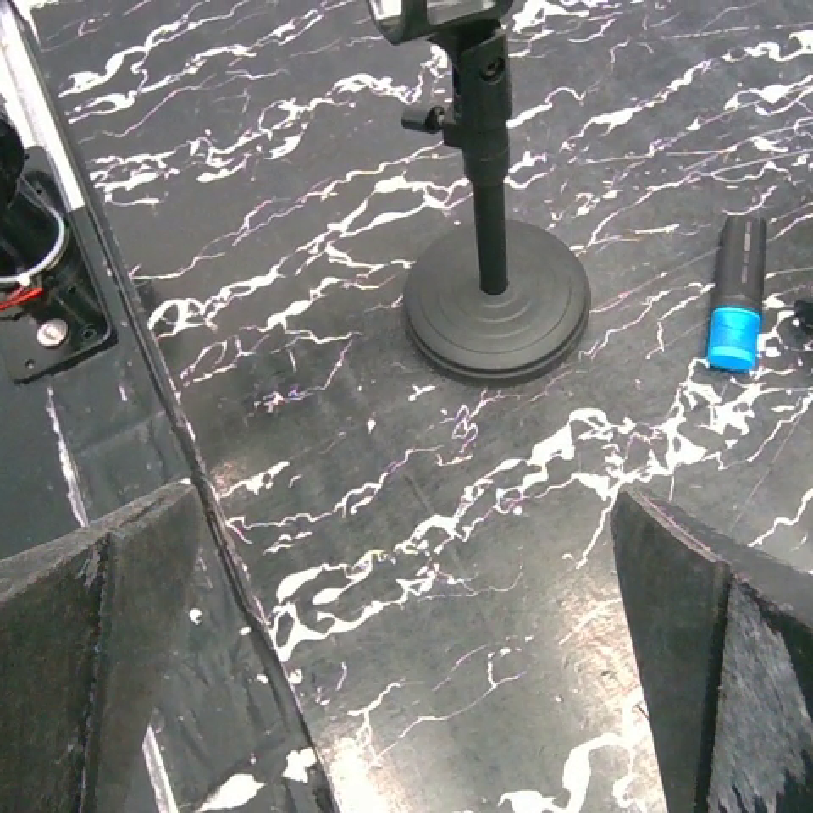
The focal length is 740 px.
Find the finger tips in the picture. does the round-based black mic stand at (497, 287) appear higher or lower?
In the picture, the round-based black mic stand at (497, 287) appears higher than the finger tips.
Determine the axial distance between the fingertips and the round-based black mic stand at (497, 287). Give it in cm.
Something like 24.4 centimetres.
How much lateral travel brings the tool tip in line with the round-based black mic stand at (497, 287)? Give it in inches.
1.7 inches right, approximately.
